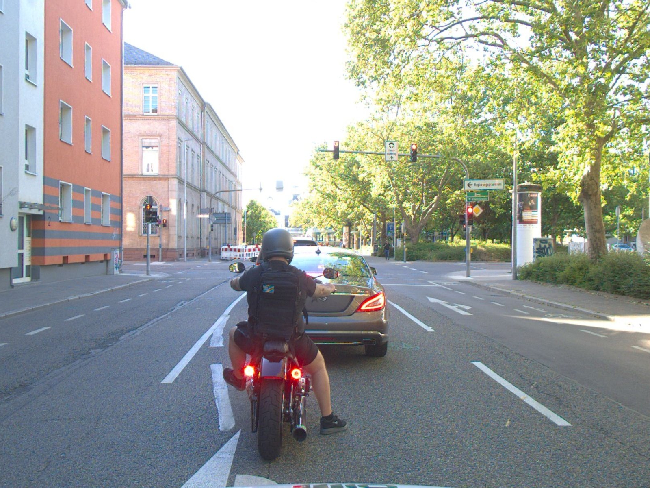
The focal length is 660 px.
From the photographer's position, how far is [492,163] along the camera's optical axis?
50.4 meters

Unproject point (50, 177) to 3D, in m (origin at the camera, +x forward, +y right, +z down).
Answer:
(21.96, -9.29, -2.13)

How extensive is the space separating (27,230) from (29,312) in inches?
293

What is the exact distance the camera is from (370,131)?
5267 centimetres

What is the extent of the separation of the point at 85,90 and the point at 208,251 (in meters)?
37.0

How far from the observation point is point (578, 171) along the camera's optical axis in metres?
21.8

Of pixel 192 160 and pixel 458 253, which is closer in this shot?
pixel 458 253

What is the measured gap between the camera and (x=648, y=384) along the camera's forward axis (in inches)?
294

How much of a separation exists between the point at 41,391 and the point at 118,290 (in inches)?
592

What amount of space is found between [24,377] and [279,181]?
44.8m

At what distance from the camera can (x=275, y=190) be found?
51851 millimetres

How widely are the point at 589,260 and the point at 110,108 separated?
813 inches

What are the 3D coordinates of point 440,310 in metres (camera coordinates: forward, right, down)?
(15.23, 2.66, 1.47)

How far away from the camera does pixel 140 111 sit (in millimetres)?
47815

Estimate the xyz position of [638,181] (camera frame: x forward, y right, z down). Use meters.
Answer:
(21.64, 10.22, -1.93)

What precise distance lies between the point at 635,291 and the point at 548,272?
6147 millimetres

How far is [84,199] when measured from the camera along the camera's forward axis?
25591 millimetres

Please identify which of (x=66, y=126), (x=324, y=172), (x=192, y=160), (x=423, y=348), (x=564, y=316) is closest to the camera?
(x=423, y=348)

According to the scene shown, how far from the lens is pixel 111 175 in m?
29.4

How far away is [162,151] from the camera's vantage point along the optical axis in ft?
157

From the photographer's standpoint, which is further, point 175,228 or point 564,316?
point 175,228

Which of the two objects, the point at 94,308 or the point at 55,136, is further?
the point at 55,136

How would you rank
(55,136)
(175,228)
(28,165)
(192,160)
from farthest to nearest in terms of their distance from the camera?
(192,160)
(175,228)
(55,136)
(28,165)
